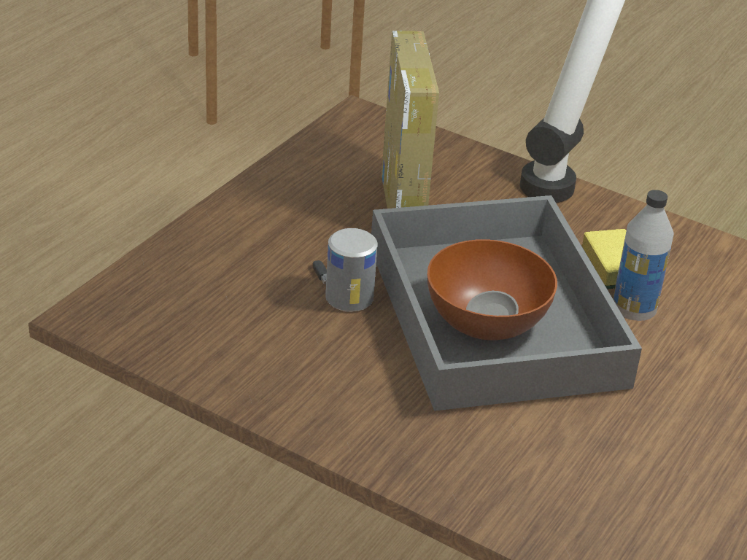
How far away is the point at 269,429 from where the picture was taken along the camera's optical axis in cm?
200.1

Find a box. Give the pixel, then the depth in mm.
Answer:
(409, 122), 2248 mm

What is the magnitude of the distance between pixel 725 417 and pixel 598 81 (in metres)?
2.202

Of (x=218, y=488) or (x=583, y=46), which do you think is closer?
(x=583, y=46)

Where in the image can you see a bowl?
[486,273]

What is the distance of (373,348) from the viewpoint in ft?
7.078

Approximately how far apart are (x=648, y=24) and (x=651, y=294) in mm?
2406

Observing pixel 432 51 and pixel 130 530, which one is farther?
pixel 432 51

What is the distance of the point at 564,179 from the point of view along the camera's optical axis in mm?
2502

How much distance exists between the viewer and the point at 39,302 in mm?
3175

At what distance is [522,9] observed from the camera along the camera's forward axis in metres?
4.483

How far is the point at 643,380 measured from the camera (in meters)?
2.133

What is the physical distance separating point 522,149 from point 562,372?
181.7 cm

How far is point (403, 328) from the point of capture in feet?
7.175

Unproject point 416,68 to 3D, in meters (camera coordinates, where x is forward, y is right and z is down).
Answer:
(2.277, 0.068, -0.330)

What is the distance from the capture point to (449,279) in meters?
2.242

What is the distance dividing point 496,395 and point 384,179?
1.858ft

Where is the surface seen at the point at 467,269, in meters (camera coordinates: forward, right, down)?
(2.258, 0.145, -0.016)
